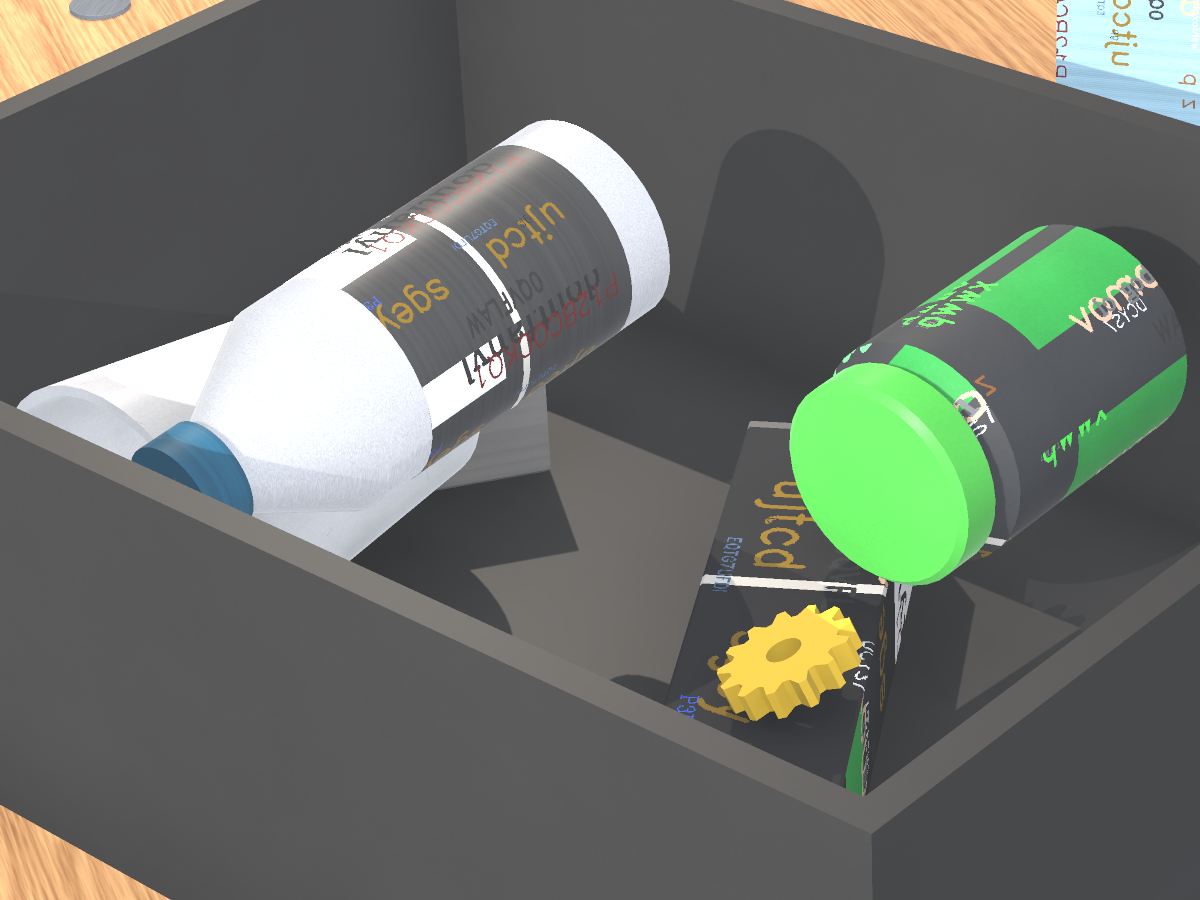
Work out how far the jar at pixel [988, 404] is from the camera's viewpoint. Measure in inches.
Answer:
36.3
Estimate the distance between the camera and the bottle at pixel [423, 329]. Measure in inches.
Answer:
36.2
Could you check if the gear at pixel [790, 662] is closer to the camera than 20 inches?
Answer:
No
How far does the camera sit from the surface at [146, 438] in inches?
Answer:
37.0
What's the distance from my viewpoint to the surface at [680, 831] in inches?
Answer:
30.0
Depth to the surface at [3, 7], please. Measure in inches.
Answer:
54.8
